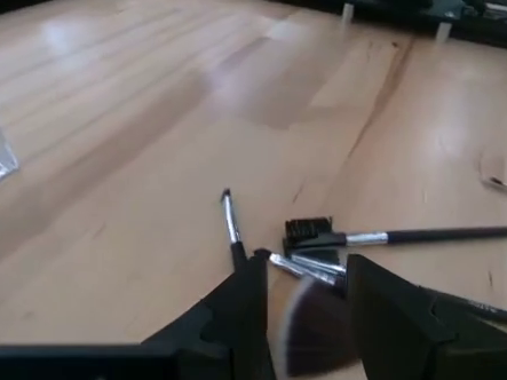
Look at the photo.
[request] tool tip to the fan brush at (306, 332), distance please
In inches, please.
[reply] 1.8 in
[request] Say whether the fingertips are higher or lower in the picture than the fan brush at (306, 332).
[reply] higher
